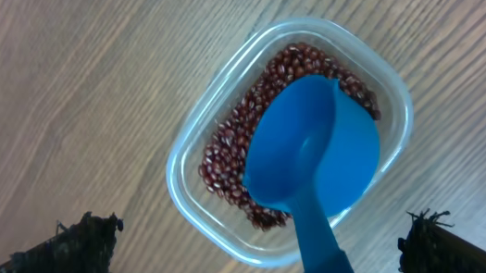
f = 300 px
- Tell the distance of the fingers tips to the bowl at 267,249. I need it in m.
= 0.122
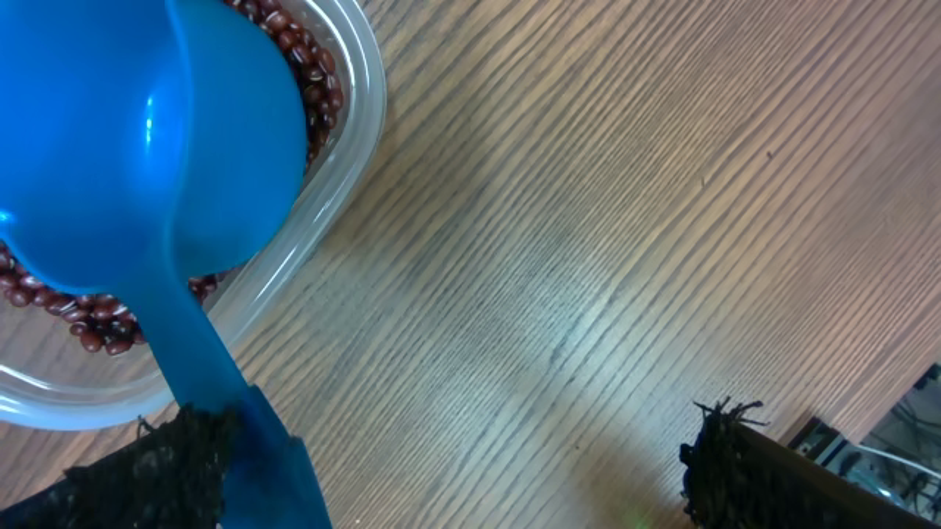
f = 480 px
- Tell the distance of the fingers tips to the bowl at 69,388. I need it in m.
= 0.133
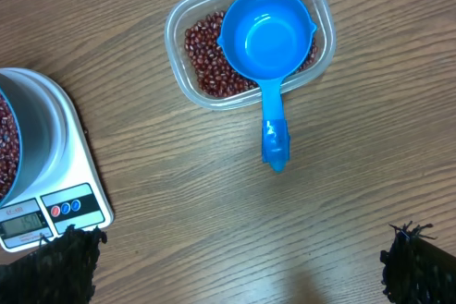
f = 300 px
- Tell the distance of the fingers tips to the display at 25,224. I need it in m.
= 0.406
